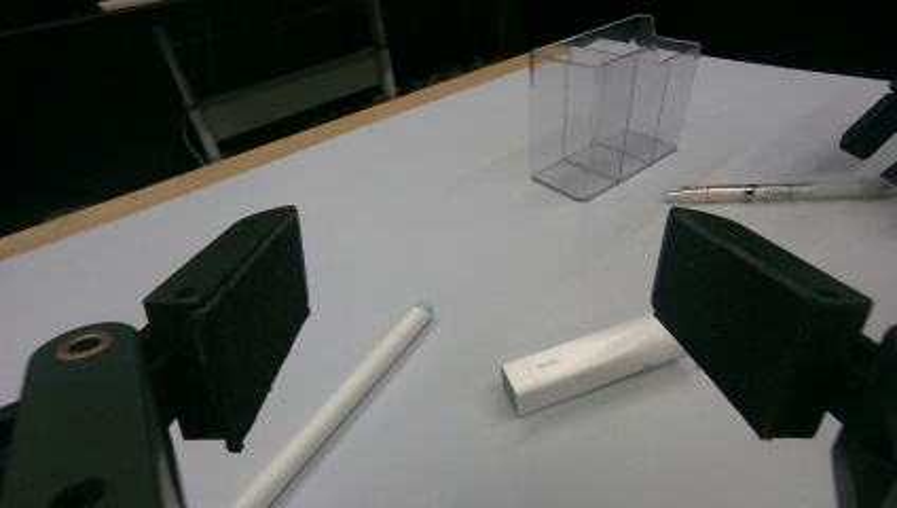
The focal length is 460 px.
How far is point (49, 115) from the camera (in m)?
1.544
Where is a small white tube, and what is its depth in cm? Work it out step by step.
Location: (618, 352)
Edge pixels: (582, 336), (600, 384)
Size in the image = √((600 - 582)² + (384 - 336)²) = 51 px
Actual size ≈ 2.3 cm
Distance = focal length × actual size / size in the image = 460 × 2.3 / 51 = 20.7 cm
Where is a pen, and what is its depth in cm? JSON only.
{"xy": [749, 193], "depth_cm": 32.7}
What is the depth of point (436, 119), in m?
0.518
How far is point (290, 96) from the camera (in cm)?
181.8
